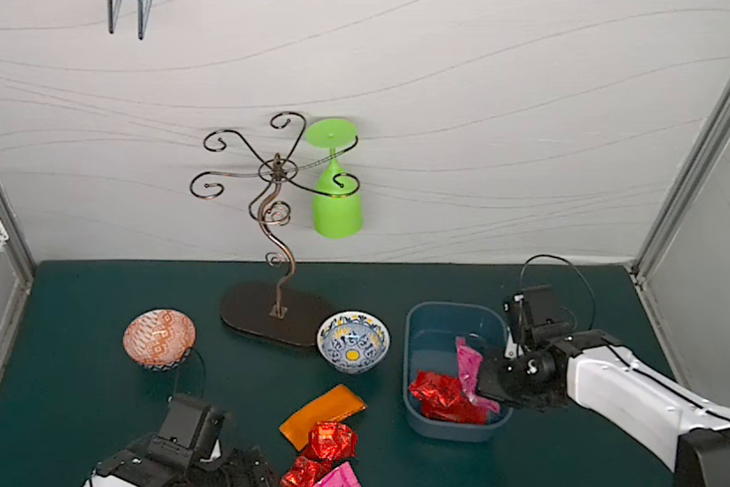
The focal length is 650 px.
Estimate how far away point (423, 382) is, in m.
1.010
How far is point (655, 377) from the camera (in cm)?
60.5
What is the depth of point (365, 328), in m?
1.114
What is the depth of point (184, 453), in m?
0.681
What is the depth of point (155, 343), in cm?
111.1
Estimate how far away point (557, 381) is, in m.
0.702
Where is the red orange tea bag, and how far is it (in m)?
(330, 439), 0.968 m
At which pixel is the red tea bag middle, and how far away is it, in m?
(304, 470), 0.941 m
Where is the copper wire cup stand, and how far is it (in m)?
(278, 316), 1.148 m
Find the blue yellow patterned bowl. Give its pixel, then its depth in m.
(352, 341), 1.120 m
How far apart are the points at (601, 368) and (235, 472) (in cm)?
43.0
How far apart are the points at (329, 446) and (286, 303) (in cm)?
28.6
